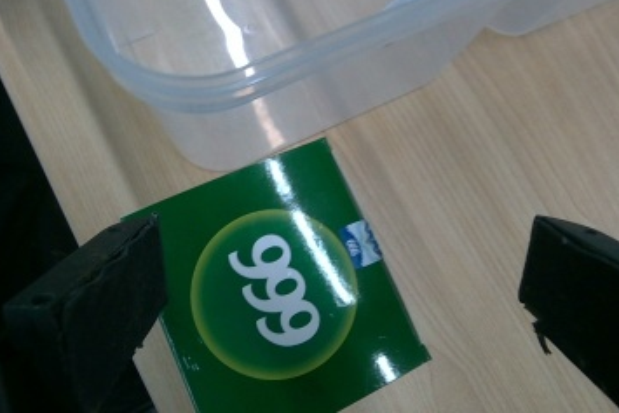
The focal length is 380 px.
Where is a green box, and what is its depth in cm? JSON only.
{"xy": [288, 330], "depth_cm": 12.5}
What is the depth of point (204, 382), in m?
0.12
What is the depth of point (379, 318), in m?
0.13
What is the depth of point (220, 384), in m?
0.12
